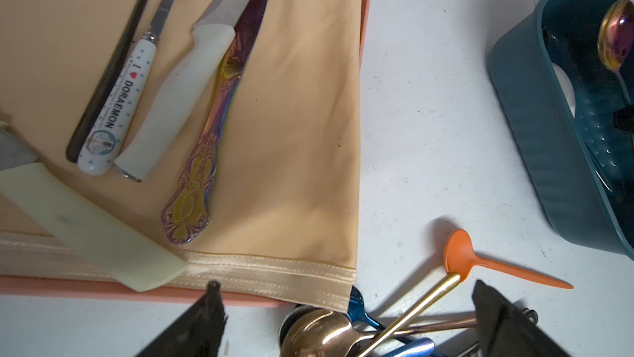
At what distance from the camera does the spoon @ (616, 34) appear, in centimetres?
24 centimeters
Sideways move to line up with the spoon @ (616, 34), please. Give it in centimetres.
24 centimeters to the right
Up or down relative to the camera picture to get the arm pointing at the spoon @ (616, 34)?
Up
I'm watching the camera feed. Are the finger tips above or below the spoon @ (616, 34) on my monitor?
Below
